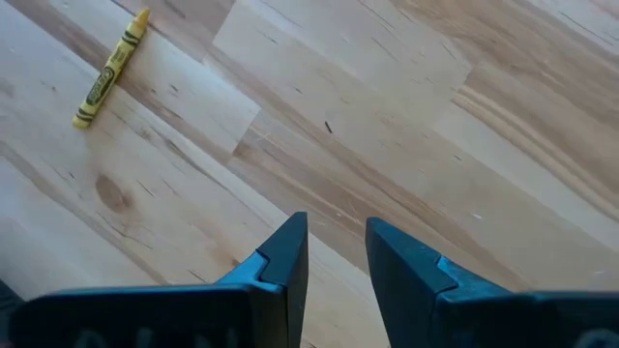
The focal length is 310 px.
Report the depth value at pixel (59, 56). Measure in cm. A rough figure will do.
Looking through the camera, pixel (59, 56) is about 22 centimeters away.
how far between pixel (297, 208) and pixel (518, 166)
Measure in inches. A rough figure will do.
In the real scene, pixel (297, 208) and pixel (518, 166) are separated by 5 inches, point to point.
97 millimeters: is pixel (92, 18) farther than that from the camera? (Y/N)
Y
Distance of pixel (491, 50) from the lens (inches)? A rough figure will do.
In camera coordinates, pixel (491, 50) has a depth of 6 inches.
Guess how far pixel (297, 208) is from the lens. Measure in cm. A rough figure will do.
The estimated depth of pixel (297, 208) from the camera is 19 centimeters.
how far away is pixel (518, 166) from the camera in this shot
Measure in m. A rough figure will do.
Relative to the camera, pixel (518, 166) sits at a depth of 0.16 meters.
